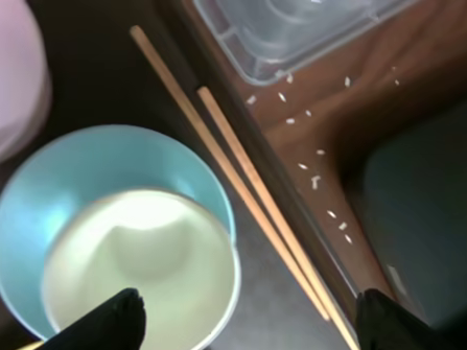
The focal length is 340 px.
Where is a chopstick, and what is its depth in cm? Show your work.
Pixel: (141, 38)
Edges: (133, 27), (327, 318)
Span in the image = sqrt((327 - 133)^2 + (318 - 27)^2) = 350 px
True span: about 24.1 cm
Distance from the camera = focal length * true span / span in the image = 340 * 24.1 / 350 = 23.4 cm
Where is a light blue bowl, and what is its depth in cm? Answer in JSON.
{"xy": [106, 160], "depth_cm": 18.4}
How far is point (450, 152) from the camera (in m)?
0.253
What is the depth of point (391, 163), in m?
0.222
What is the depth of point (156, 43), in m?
0.223
